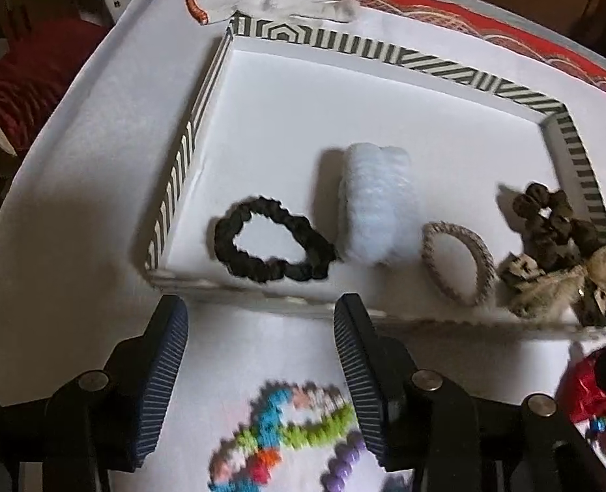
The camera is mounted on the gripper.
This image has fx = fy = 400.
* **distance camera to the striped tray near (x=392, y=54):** 31 centimetres
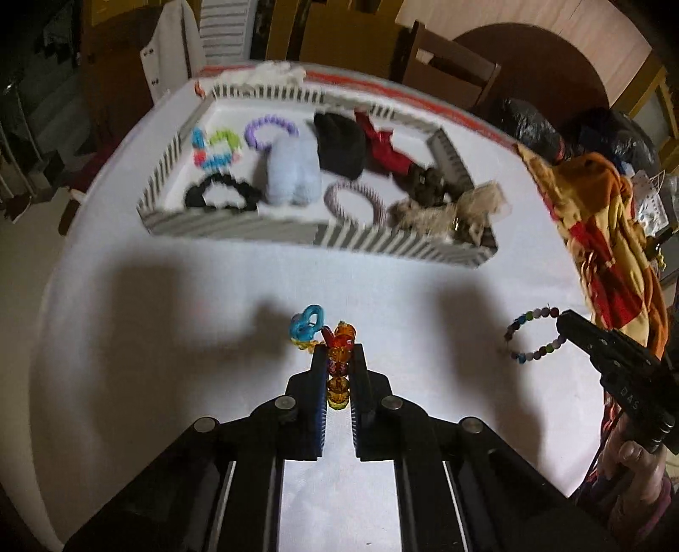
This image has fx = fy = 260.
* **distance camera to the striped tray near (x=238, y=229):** 19 centimetres
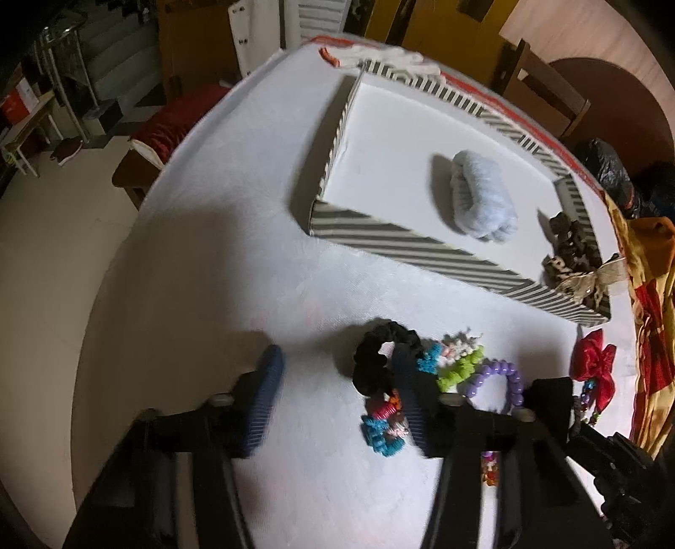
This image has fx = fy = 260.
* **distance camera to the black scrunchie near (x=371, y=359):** 12 centimetres
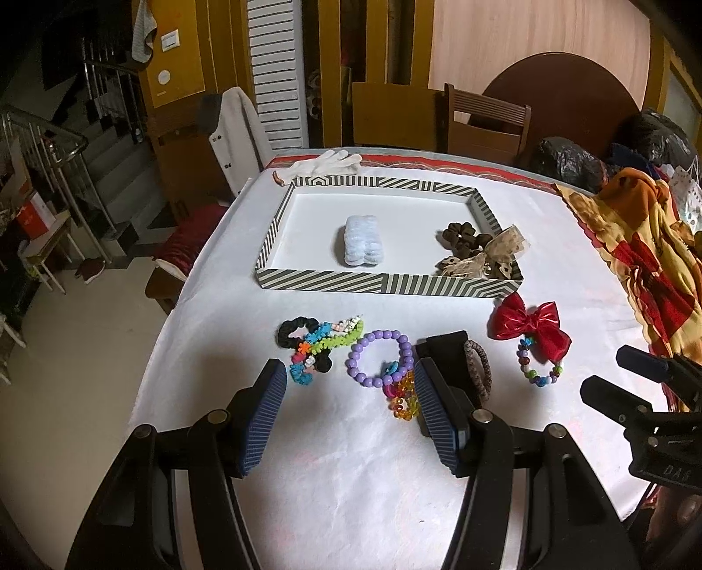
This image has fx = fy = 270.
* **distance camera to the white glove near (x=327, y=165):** 53 centimetres
